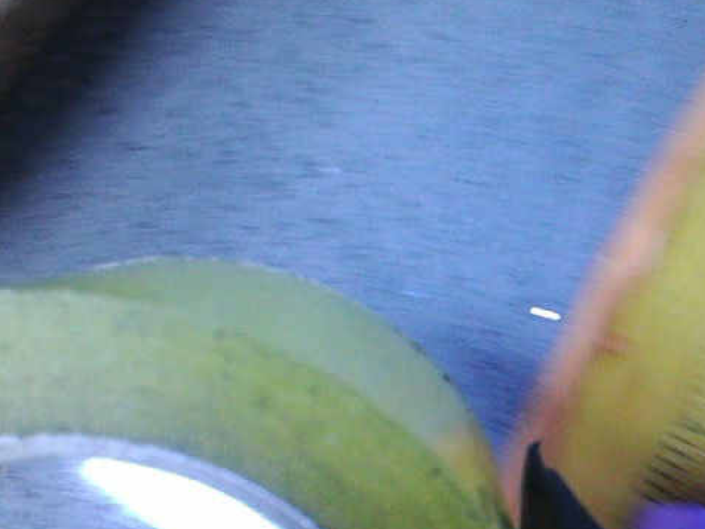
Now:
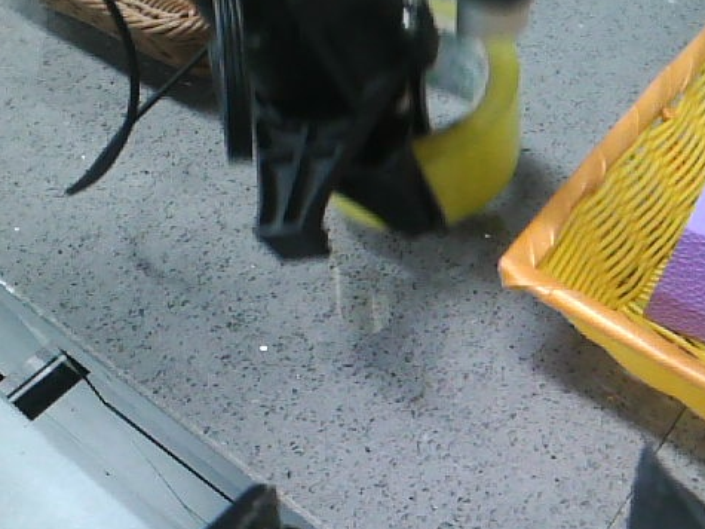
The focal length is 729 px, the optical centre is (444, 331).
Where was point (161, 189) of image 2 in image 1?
out of view
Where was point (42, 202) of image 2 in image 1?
out of view
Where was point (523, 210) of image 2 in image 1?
hidden
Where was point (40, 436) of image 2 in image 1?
out of view
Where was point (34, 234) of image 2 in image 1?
out of view
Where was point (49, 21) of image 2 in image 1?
out of view
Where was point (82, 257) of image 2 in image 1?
out of view
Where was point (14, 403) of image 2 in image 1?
out of view
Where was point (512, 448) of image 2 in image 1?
out of view
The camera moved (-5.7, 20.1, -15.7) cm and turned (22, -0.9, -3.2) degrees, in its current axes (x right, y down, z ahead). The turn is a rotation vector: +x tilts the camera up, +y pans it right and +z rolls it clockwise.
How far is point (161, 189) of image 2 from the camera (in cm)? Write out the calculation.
In image 1: out of view, so can't triangulate
Depth ~ 41.4 cm
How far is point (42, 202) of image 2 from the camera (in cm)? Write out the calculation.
In image 1: out of view, so can't triangulate
Depth ~ 40.8 cm
